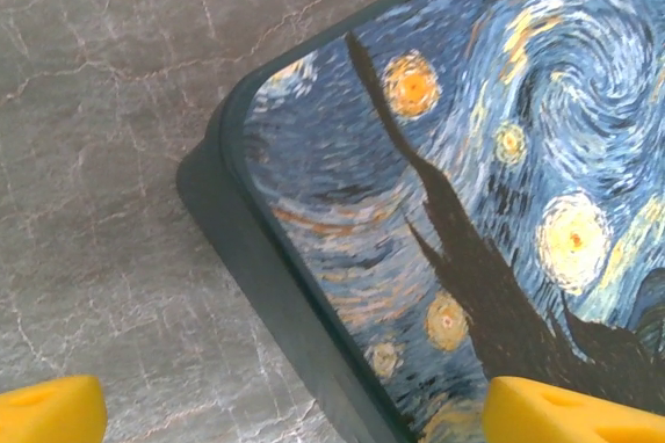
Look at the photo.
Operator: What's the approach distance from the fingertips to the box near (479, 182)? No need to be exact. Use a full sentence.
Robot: The axial distance from the jaws to the box near (479, 182) is 0.02 m.
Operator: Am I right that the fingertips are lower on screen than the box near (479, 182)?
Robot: Yes.
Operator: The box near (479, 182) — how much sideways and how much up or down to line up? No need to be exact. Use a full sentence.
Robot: Aiming the tool tip at the box near (479, 182) without moving forward requires 0.04 m to the right and 0.04 m up.
